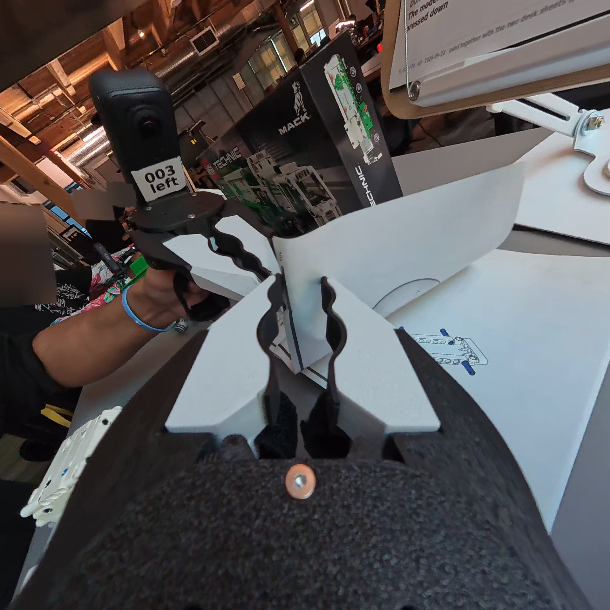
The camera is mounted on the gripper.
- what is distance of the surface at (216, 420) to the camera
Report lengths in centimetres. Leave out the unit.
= 6.4
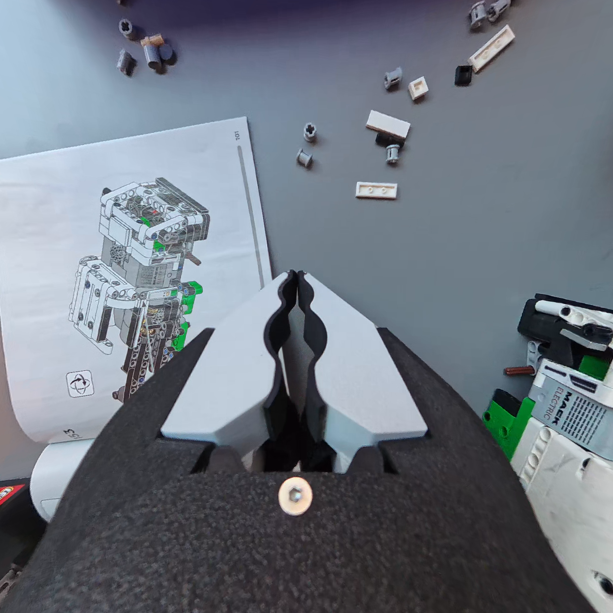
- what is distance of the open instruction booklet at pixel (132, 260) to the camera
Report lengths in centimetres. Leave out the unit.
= 17.0
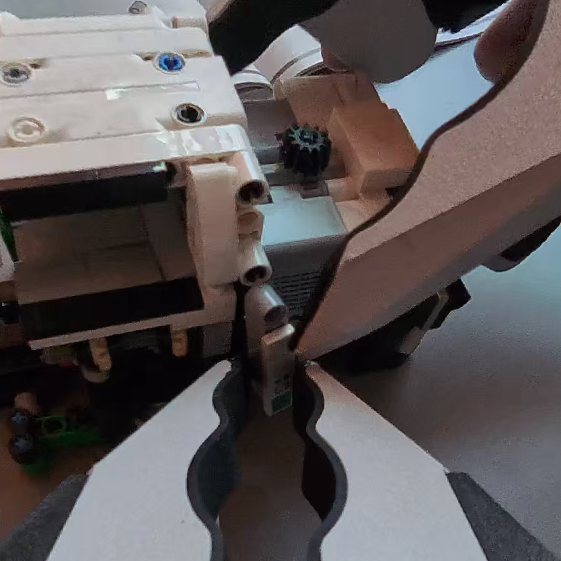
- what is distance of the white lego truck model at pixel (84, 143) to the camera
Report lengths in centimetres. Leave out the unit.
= 11.6
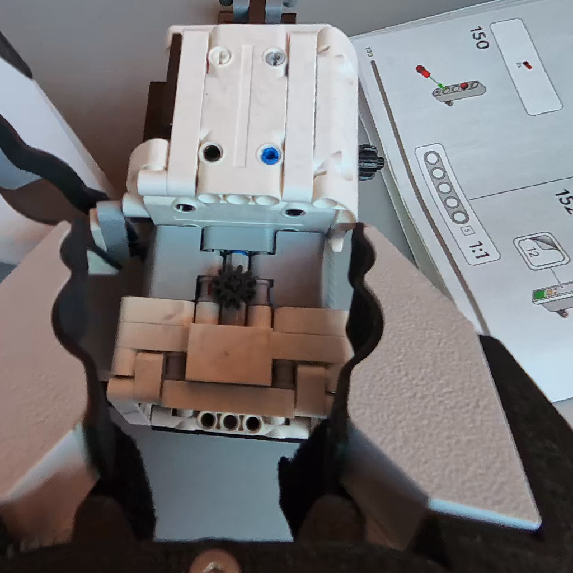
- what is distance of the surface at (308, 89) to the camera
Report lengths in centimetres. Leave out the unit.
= 12.9
